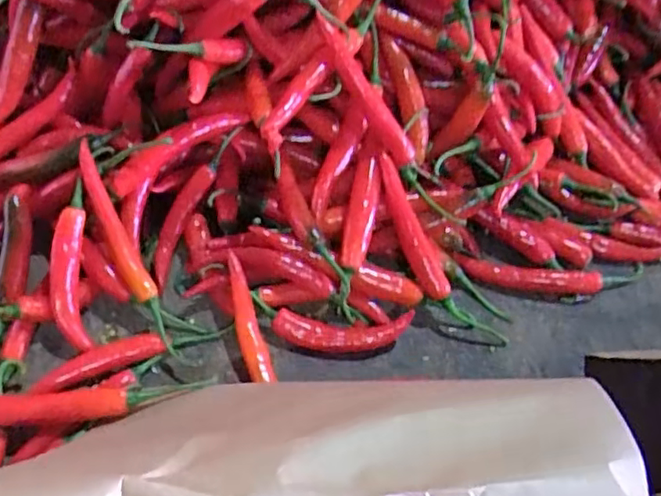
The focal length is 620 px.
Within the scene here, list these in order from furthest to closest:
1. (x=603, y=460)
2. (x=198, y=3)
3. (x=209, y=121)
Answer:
(x=209, y=121) > (x=198, y=3) > (x=603, y=460)

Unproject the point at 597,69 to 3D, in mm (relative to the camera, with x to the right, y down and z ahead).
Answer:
(257, -173, 622)

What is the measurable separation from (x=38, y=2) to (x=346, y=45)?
0.24 m

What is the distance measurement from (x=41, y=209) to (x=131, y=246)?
0.09m

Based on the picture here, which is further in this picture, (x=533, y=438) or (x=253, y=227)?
(x=253, y=227)

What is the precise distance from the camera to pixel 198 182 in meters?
0.49

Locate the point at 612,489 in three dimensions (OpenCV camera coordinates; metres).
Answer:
(0.117, 0.101, 0.268)

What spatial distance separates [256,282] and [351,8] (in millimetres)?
218

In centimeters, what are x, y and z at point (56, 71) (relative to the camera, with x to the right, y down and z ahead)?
(-25.2, -16.2, 55.7)

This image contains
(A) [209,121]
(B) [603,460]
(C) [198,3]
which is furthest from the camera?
(A) [209,121]

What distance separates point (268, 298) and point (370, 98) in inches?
6.66

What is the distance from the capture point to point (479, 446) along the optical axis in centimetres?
28.2

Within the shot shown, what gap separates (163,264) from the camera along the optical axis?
0.49 metres

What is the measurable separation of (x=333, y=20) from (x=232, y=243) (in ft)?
0.60

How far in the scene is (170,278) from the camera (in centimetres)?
48.7

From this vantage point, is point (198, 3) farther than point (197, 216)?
No

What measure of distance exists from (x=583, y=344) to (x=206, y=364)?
283 millimetres

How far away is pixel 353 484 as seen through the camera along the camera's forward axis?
26.6 cm

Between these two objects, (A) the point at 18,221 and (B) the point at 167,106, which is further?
(B) the point at 167,106

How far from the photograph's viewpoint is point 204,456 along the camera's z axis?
0.28 metres

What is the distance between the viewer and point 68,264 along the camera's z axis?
0.44 meters

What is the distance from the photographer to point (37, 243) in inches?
19.42

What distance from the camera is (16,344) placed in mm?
445
